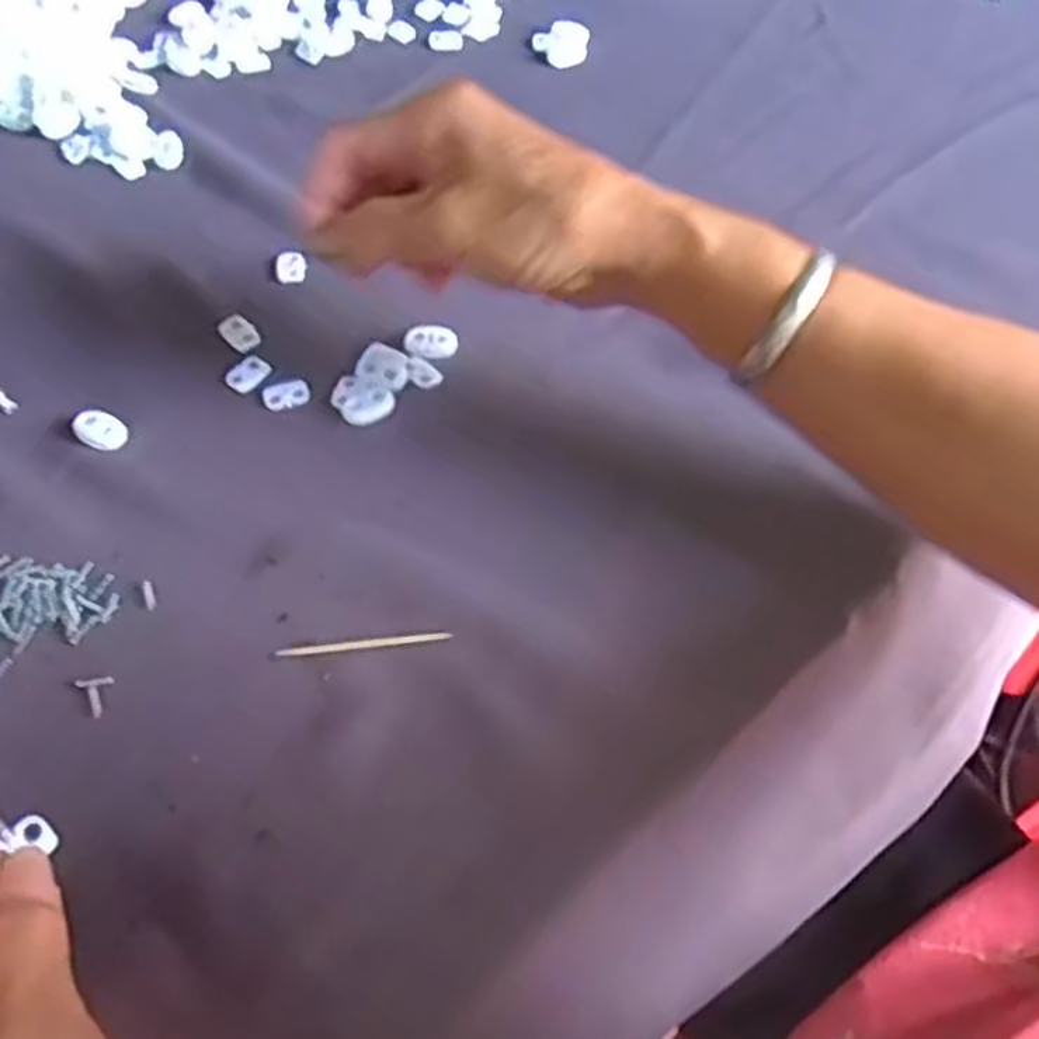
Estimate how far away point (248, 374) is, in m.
0.442
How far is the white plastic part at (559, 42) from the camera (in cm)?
59.8
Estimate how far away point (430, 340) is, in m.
0.449
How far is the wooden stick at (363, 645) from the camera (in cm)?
36.3
